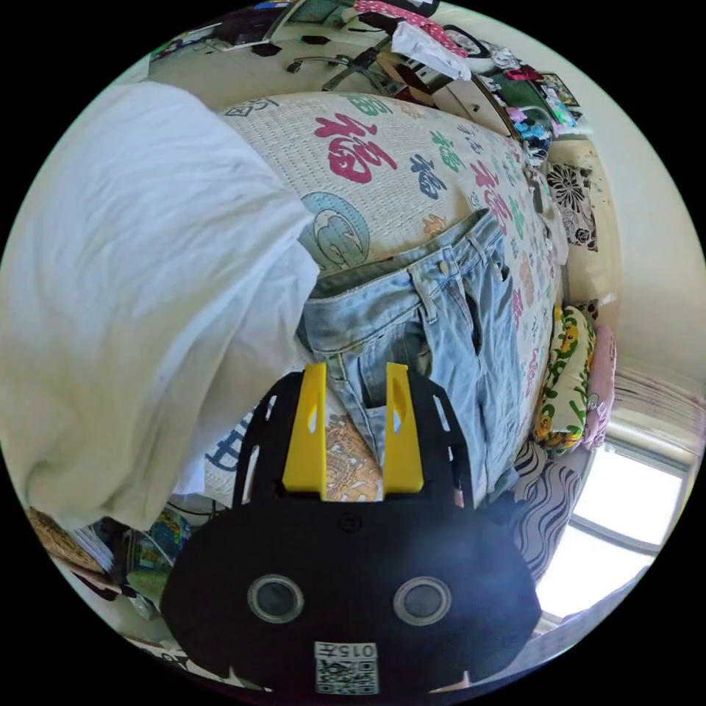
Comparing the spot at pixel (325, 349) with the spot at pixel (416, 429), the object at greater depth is the spot at pixel (325, 349).
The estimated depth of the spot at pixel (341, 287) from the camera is 23.4 centimeters.
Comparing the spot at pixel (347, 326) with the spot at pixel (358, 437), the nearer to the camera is the spot at pixel (347, 326).
